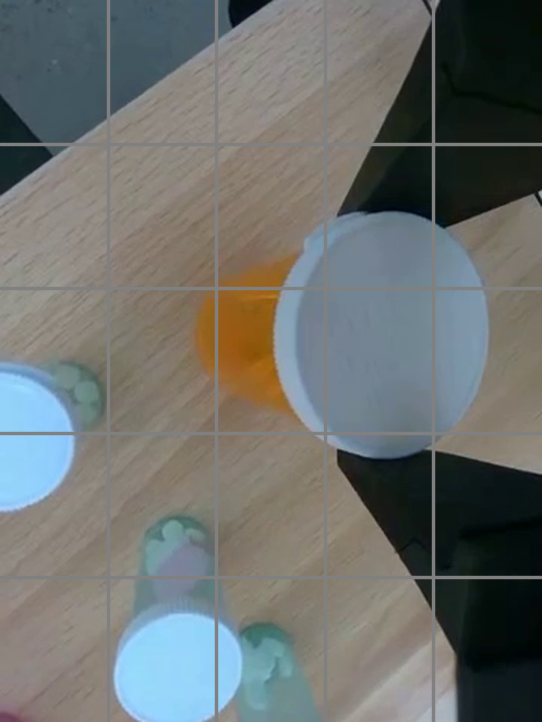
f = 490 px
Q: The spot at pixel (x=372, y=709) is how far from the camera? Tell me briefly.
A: 0.338 m from the camera.
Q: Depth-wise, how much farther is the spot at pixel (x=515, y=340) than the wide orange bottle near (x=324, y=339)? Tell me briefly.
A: Estimated 0.098 m.
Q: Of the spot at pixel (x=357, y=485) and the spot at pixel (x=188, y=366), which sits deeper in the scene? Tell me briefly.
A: I'd go with the spot at pixel (x=188, y=366).
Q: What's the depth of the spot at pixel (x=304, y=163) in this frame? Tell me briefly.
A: Looks like 0.162 m.
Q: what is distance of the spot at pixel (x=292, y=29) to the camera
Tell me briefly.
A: It's 0.159 m away.
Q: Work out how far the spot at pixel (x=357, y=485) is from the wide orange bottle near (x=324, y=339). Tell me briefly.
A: Looks like 0.030 m.
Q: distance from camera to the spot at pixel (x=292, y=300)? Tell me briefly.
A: The spot at pixel (x=292, y=300) sits about 0.084 m away.
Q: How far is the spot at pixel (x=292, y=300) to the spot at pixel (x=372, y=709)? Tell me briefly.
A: About 0.373 m apart.
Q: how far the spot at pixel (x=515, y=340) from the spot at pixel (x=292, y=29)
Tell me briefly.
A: approx 0.131 m
